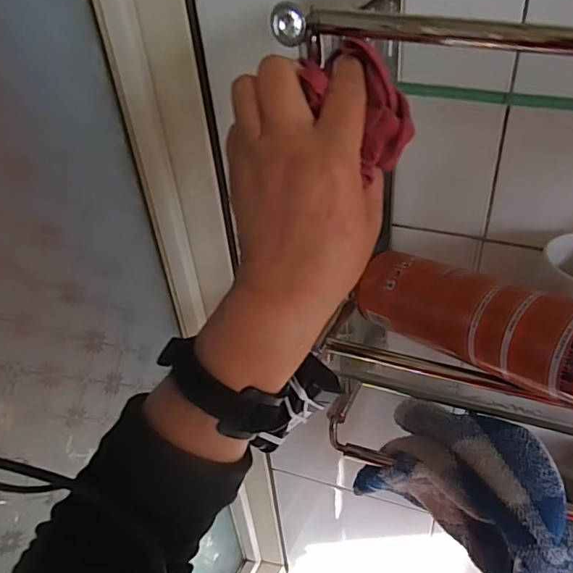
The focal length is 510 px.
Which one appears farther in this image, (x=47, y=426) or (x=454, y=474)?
(x=47, y=426)

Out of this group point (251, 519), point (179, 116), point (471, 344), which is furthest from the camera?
point (251, 519)

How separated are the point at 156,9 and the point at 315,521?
1.118m

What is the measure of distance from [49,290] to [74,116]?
0.136m

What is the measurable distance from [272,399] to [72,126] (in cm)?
29.0

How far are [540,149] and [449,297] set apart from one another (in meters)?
0.137

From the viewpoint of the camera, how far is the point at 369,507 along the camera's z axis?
1.199 m

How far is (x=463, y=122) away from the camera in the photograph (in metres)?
0.401

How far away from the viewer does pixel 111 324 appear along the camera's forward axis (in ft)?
1.673

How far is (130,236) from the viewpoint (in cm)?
52.3

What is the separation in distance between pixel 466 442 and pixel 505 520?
7.2 cm

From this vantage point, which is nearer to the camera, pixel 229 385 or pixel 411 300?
pixel 229 385

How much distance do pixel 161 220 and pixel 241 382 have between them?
0.291 m

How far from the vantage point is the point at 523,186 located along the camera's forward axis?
400mm

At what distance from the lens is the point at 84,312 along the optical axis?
0.482 metres

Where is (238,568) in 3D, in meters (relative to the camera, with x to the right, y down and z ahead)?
(-0.079, 0.477, 0.809)

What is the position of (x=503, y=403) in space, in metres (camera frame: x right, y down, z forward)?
(0.164, 0.088, 0.356)

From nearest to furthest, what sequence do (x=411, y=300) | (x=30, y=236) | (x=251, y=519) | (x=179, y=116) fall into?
(x=411, y=300), (x=30, y=236), (x=179, y=116), (x=251, y=519)

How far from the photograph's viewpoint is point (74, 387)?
0.474 metres

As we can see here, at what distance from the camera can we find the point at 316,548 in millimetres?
964

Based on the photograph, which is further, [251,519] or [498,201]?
[251,519]

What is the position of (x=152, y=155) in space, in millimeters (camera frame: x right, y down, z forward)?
(-111, -107, 512)

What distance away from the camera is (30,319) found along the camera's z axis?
0.433 metres
